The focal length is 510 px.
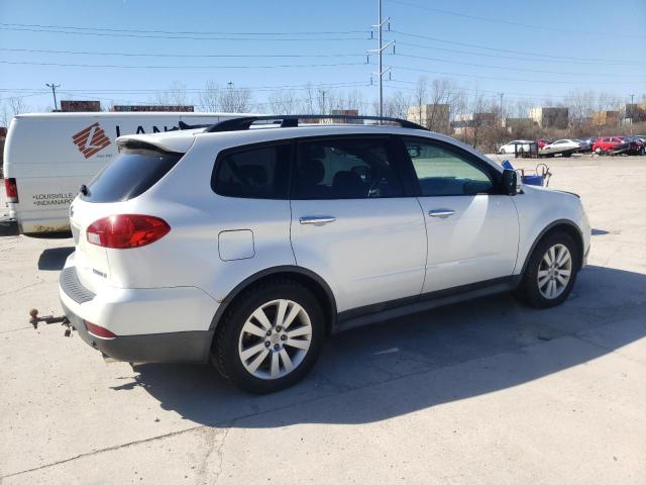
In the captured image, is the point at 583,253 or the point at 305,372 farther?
the point at 583,253

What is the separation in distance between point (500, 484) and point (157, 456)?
181 cm

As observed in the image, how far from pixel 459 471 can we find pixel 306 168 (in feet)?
6.79

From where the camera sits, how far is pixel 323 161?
3.59 metres

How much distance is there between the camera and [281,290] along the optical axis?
10.8 feet

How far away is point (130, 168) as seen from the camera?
3283mm

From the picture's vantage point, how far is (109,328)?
292 centimetres

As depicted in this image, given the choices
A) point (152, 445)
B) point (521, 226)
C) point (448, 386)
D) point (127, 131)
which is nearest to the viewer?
point (152, 445)

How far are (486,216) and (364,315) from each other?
1.36 metres

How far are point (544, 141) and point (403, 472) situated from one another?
52702mm

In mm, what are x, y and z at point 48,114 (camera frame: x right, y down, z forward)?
(-4094, -1908, 7570)

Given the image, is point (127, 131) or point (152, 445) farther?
point (127, 131)

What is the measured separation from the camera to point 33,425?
312 centimetres

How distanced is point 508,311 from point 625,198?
10.6 metres

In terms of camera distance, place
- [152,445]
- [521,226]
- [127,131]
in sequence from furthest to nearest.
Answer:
[127,131]
[521,226]
[152,445]

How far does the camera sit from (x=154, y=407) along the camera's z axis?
3.31 m

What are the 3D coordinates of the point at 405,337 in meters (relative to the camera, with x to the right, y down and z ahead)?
(0.70, 0.82, 4.34)

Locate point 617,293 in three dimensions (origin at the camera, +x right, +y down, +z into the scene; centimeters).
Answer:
(311, 54, 536)

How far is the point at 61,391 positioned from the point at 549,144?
4888cm

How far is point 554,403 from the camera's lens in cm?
321

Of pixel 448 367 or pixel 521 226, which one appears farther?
pixel 521 226

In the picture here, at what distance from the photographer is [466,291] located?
4305 millimetres

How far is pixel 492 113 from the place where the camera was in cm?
6838
